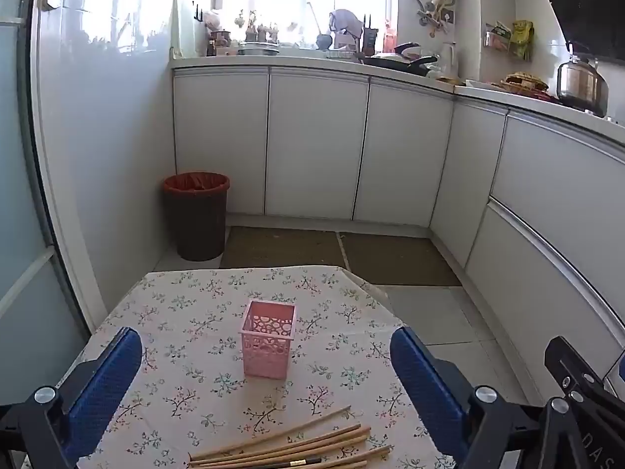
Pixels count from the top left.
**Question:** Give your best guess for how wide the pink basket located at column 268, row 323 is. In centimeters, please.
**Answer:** ~6.3 centimeters.

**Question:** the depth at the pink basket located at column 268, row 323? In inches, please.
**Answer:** ~16.2 inches.

